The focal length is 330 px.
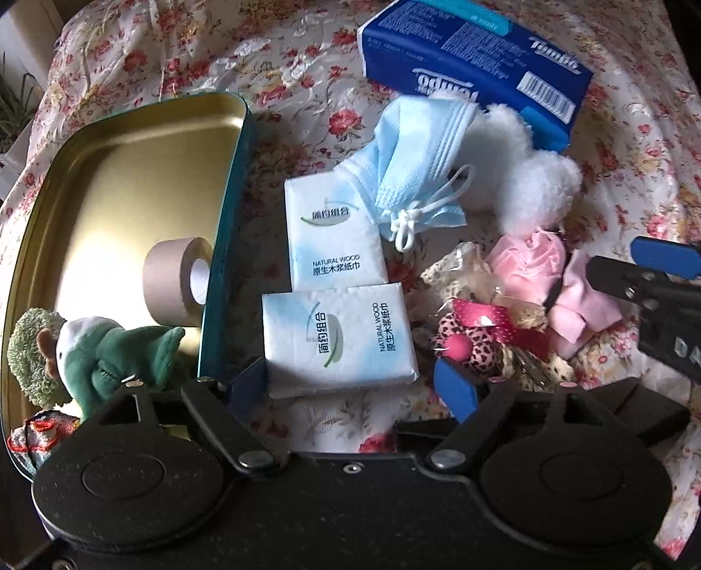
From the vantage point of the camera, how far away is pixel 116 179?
215 millimetres

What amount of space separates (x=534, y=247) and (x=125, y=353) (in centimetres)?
22.1

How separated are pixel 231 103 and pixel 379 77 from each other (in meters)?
0.116

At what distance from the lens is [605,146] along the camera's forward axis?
20.2cm

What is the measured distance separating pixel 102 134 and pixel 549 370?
40.2 centimetres

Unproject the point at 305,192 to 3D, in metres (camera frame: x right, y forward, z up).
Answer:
(-0.029, 0.186, 0.055)

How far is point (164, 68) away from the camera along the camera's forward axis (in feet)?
0.767

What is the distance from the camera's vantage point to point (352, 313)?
0.493 ft

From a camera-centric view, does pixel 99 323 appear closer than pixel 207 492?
No

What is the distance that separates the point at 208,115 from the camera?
220 mm

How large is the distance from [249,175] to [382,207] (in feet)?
0.366

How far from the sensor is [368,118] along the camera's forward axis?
0.223 m

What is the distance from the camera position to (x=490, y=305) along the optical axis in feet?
0.531

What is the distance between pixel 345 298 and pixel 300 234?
4.8 cm

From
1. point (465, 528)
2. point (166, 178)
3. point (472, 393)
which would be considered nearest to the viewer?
point (465, 528)

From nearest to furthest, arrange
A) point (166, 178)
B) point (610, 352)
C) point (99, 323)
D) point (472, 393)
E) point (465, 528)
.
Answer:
point (465, 528) < point (472, 393) < point (99, 323) < point (610, 352) < point (166, 178)

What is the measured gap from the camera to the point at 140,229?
7.94 inches

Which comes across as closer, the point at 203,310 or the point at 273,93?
the point at 203,310

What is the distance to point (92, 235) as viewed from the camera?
201 millimetres

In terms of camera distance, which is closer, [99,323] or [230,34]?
[99,323]

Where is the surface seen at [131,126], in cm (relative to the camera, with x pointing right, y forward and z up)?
(-19.8, 21.5, 14.2)

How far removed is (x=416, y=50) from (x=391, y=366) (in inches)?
7.62

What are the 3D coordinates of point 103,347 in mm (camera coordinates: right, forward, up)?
(-121, 122, -30)
